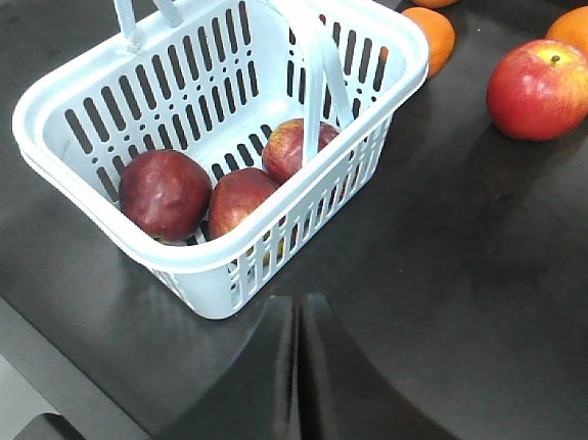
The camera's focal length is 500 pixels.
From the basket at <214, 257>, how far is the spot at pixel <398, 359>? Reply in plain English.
18.8 cm
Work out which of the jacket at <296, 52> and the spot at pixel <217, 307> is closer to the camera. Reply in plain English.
I don't see the jacket anywhere in the frame.
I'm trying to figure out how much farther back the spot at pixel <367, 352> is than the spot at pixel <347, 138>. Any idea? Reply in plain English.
The spot at pixel <367, 352> is 7.8 cm farther back.
